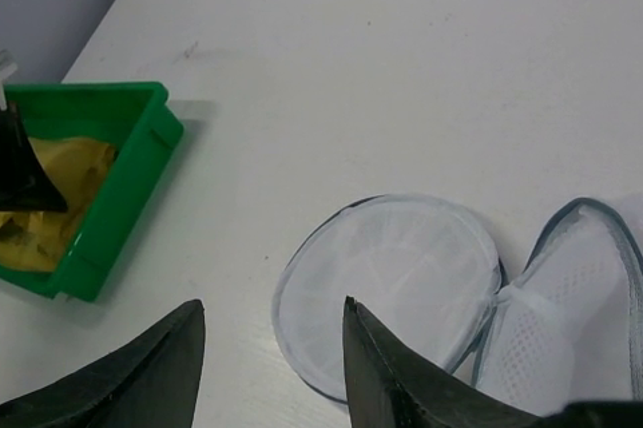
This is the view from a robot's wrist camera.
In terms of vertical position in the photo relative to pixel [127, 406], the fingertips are further up.
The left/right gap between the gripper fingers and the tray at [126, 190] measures 16.3 centimetres to the left.
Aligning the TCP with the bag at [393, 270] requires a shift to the right.
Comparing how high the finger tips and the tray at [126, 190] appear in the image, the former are lower.
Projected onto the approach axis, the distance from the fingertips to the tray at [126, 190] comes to 30.2 centimetres.
